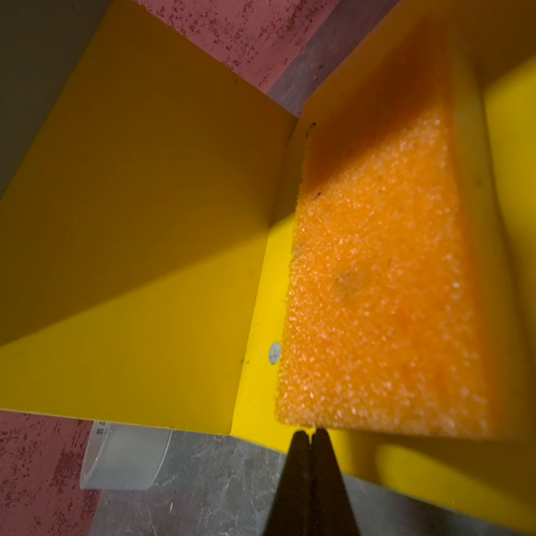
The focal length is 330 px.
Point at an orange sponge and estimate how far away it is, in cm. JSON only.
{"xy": [402, 345], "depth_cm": 7.6}
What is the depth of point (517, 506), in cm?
6.6
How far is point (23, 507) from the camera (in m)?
0.390
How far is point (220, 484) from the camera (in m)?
0.180
